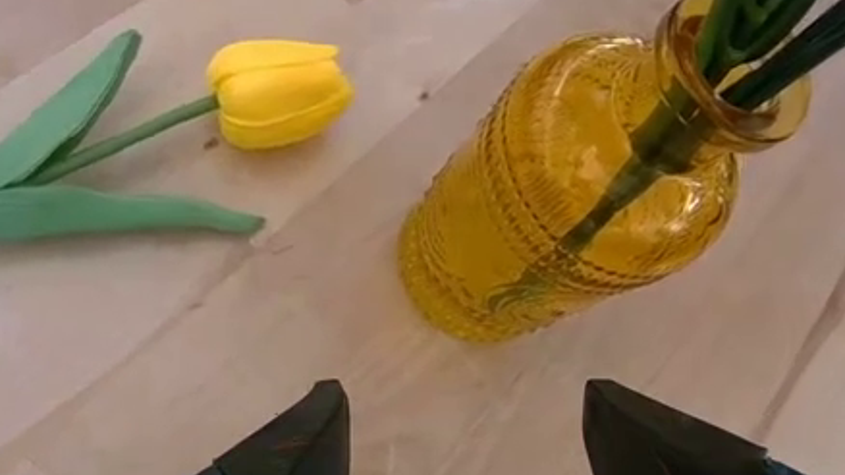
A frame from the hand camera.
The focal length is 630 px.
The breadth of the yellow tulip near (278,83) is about 4 centimeters.
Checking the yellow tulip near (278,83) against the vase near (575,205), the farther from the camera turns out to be the yellow tulip.
